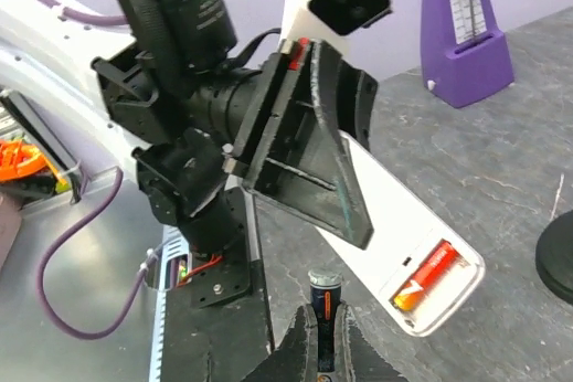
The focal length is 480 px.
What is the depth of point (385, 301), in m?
0.25
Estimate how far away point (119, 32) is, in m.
0.39
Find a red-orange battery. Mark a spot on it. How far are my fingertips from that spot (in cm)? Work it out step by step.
Where the fingertips would meet: at (328, 314), depth ≈ 14.9 cm
Red-orange battery: at (425, 275), depth ≈ 24.6 cm
Forward = object depth − fingertip depth = 24.6 − 14.9 = 9.7 cm
Right of the fingertips ≈ 4.9 cm
Down from the fingertips ≈ -0.9 cm
Distance = √(forward² + right² + down²) = √(9.7² + 4.9² + (-0.9)²) = 10.9 cm
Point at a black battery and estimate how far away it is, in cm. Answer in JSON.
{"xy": [322, 314], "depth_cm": 13.2}
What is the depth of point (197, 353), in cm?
46.8
